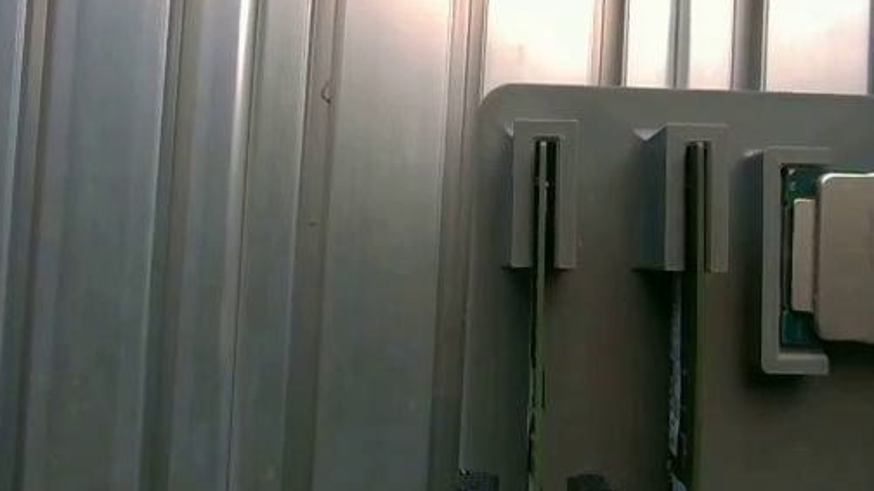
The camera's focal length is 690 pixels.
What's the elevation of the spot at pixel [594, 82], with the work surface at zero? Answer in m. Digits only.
0.000
